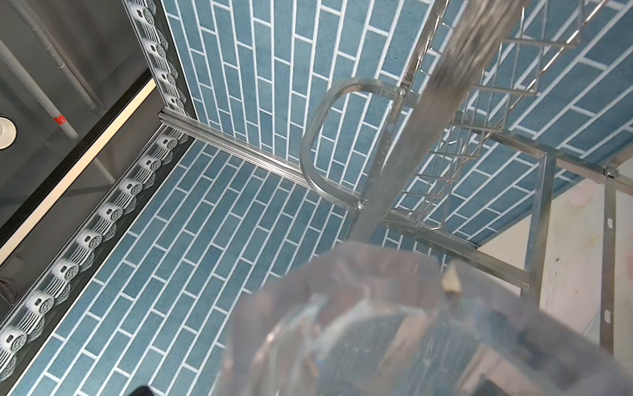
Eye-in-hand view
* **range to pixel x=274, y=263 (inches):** 30.8
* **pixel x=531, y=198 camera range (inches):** 26.0
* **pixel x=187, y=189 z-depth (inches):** 33.4
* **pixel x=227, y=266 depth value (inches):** 30.1
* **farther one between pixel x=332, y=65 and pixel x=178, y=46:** pixel x=178, y=46
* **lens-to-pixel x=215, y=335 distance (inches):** 27.0
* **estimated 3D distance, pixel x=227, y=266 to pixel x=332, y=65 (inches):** 19.3
